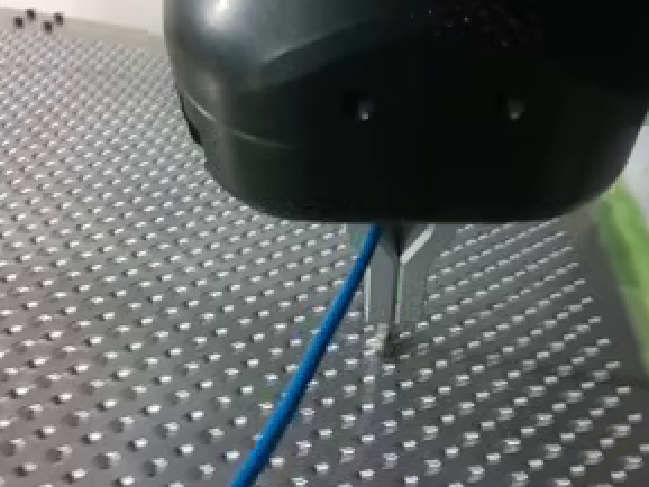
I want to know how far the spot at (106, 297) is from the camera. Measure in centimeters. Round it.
38cm

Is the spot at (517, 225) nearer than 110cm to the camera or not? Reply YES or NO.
YES

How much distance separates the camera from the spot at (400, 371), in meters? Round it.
0.36m

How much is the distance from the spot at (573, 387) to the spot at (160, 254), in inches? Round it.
10in

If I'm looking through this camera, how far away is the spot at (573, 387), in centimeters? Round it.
36cm

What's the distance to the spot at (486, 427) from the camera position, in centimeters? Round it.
33cm

